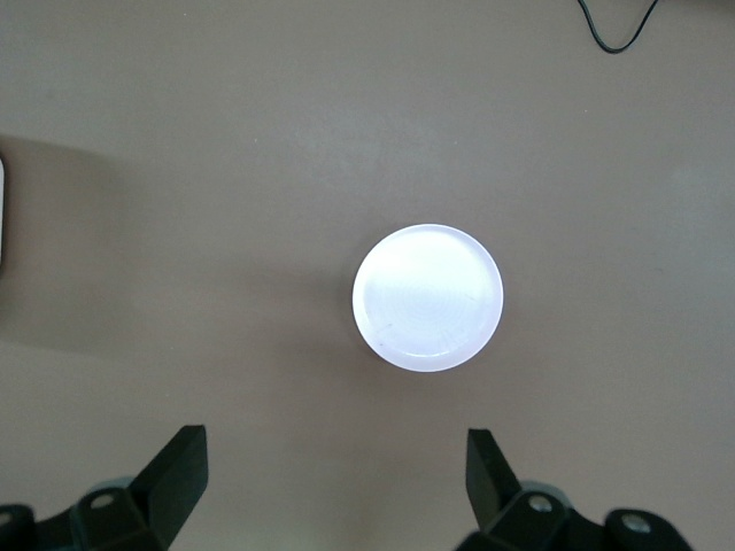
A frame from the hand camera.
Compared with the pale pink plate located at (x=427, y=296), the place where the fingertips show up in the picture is lower.
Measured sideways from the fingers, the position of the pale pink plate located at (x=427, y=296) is 0.086 m right.
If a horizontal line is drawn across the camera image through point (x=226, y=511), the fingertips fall above it.
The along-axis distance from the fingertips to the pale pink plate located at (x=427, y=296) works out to 0.393 m.
